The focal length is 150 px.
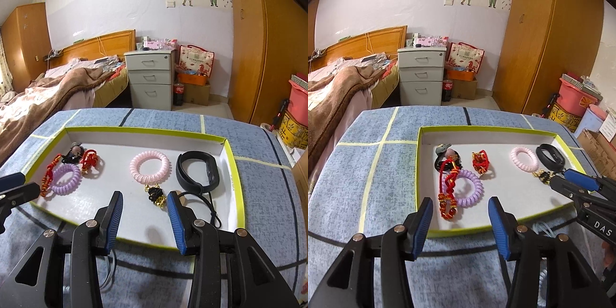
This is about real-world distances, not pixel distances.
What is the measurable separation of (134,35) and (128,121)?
1.494 metres

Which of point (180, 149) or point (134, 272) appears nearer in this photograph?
point (134, 272)

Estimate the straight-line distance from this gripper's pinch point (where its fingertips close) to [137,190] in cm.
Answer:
4.4

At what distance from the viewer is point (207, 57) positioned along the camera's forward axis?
111.6 cm

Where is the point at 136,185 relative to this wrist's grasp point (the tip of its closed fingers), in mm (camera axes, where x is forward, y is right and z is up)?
(48, -14, 3)

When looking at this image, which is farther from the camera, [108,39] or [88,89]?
[108,39]

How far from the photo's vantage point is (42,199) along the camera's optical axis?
0.156 meters

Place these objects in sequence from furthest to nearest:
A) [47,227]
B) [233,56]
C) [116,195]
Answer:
[233,56] → [47,227] → [116,195]

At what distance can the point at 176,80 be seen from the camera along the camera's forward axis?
4.250 feet

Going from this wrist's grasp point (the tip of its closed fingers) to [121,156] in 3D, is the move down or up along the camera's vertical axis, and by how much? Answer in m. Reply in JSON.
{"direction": "up", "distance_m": 0.037}

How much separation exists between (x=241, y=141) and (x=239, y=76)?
44.70 inches

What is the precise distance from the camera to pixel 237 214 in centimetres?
11.9

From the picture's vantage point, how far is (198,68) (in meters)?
1.213

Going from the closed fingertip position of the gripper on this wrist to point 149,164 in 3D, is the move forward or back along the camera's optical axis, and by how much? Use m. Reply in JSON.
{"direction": "forward", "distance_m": 0.070}

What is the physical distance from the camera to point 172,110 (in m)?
1.341

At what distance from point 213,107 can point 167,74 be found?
0.642m

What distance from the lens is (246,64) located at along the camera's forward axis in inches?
30.03

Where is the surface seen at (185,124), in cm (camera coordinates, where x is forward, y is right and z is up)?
(26.5, 5.8, 5.6)

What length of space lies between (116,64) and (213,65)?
40.27 inches

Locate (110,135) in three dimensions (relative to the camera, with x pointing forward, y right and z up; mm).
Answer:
(224, -69, 31)

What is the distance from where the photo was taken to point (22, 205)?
14.4 cm

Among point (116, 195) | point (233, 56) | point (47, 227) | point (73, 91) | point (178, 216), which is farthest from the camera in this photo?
point (233, 56)

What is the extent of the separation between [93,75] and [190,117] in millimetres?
1086

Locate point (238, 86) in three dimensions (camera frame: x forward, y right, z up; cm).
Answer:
(100.8, 73.9, 58.5)

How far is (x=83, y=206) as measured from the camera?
153mm

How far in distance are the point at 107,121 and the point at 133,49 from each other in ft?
4.696

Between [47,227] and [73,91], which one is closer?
[47,227]
